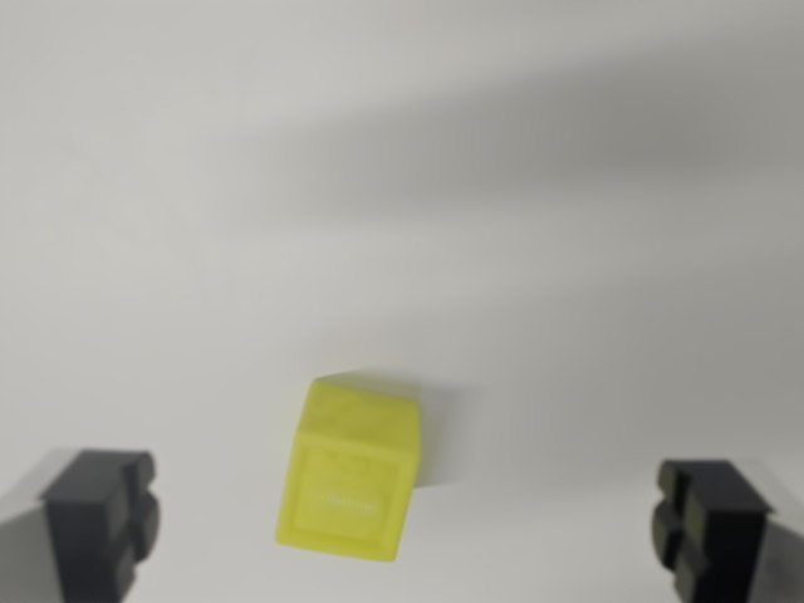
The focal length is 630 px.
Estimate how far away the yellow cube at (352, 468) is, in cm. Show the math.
Real span: about 7.5 cm
Edges: (335, 553), (369, 391)
Span in the image = sqrt((369 - 335)^2 + (553 - 391)^2) = 166 px
Depth = focal length * real span / span in the image = 630 * 7.5 / 166 = 28.5 cm
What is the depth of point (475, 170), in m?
0.29
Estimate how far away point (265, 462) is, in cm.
32.9
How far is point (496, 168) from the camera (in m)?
0.29
